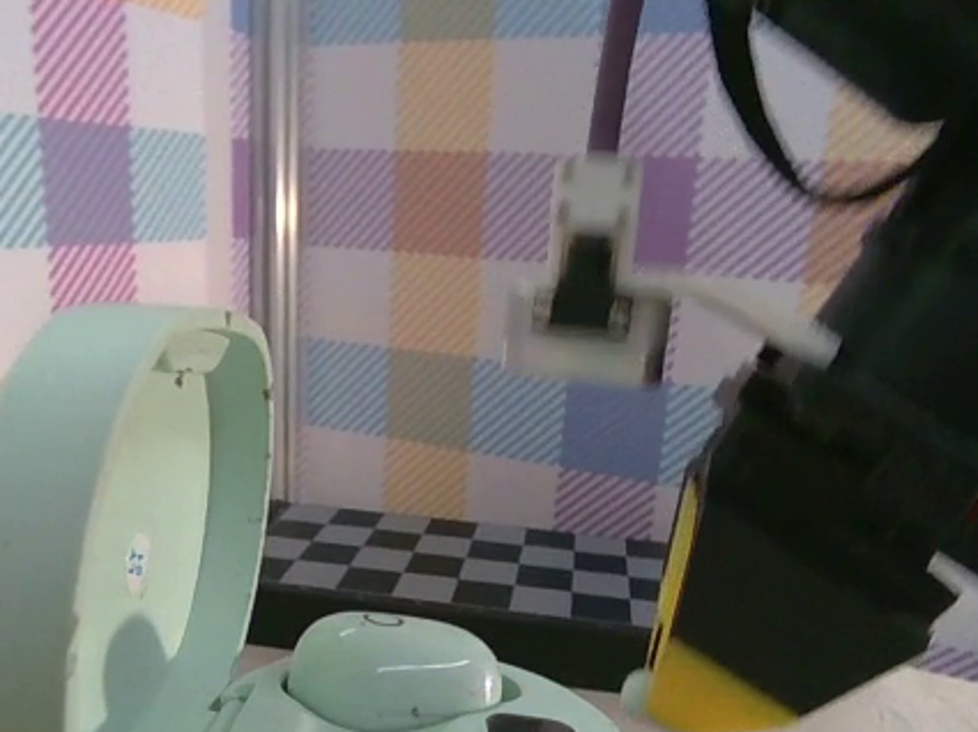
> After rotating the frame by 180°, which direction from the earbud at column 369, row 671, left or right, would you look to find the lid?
Right
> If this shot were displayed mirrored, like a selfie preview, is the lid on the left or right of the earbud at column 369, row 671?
Right
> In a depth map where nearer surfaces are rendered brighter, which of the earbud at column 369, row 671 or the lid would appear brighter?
The lid
